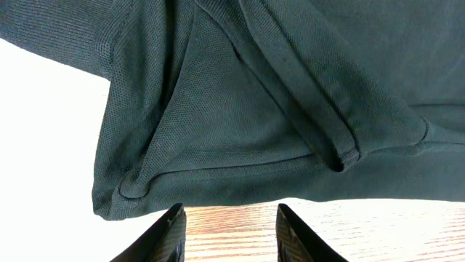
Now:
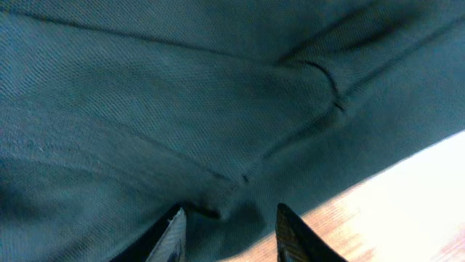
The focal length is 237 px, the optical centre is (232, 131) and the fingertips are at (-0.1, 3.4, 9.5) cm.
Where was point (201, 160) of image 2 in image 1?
[352, 128]
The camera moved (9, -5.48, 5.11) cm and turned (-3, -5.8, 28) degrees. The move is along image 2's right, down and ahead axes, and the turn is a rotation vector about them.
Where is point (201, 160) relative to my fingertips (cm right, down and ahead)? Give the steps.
In image 1: (352, 128)
Lens distortion: small
Corrected for the turn = (352, 128) rotated by (3, 5.8, -28) degrees = (364, 50)
Parallax in x = 364 - 201 = 163 px
Pixels from centre = 364 - 232 = 132 px
Depth = (focal length * move right - pixels from centre * move ahead) / parallax = (237 * 9 - 132 * 5.11) / 163 = (2133 - 674.52) / 163 = 1458.48 / 163 = 8.9 cm
Right of the camera = (x - centre x) * depth / focal length = (201 - 232) * 8.9 / 237 = -1.2 cm
Down from the camera = (y - centre y) * depth / focal length = (160 - 131) * 8.9 / 237 = 1.1 cm
Offset = (right, down, depth) - fingertips = (-1.2, 1.1, 8.9) - (-0.1, 3.4, 9.5) = (-1.1, -2.3, -0.6) cm
Between the fingers? no
